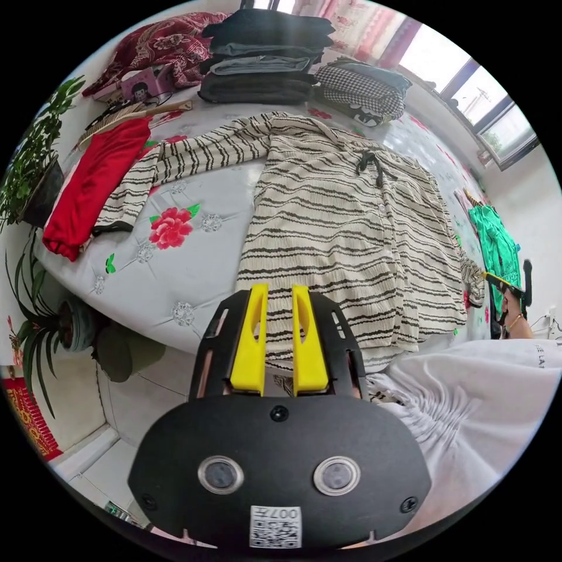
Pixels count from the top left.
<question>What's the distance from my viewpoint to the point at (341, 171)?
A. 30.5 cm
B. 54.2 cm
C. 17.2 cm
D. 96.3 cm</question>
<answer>A</answer>
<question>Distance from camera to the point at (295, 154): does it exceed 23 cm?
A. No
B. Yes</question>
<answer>B</answer>
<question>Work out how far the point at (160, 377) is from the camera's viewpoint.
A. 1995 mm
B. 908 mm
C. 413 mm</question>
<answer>B</answer>
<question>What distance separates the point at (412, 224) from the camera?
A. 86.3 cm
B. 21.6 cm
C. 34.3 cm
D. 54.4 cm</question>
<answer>C</answer>
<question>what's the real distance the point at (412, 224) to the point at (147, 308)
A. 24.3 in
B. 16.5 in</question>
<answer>A</answer>
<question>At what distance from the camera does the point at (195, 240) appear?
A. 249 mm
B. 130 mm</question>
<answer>A</answer>
